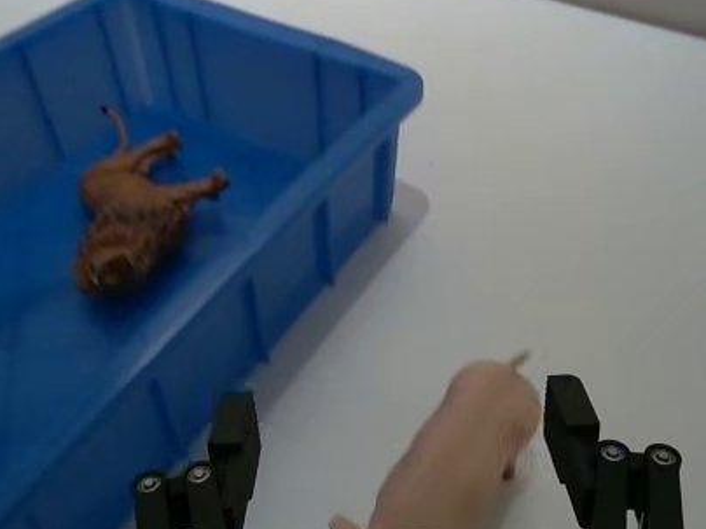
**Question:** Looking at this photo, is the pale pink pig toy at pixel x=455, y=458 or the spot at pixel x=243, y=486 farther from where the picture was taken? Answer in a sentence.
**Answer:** Seen from the camera, of the pale pink pig toy at pixel x=455, y=458 and the spot at pixel x=243, y=486 the further one is the pale pink pig toy at pixel x=455, y=458.

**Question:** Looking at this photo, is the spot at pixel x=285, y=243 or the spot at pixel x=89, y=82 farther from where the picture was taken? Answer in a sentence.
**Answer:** Seen from the camera, of the spot at pixel x=285, y=243 and the spot at pixel x=89, y=82 the further one is the spot at pixel x=89, y=82.

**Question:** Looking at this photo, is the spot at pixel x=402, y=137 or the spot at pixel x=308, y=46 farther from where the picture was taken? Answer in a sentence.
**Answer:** Seen from the camera, of the spot at pixel x=402, y=137 and the spot at pixel x=308, y=46 the further one is the spot at pixel x=402, y=137.

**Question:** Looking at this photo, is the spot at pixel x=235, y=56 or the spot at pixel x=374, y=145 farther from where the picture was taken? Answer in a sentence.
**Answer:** Seen from the camera, of the spot at pixel x=235, y=56 and the spot at pixel x=374, y=145 the further one is the spot at pixel x=235, y=56.

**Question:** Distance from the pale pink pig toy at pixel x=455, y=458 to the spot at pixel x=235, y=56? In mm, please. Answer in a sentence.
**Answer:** The 3D distance between the spot at pixel x=235, y=56 and the pale pink pig toy at pixel x=455, y=458 comes to 224 mm.

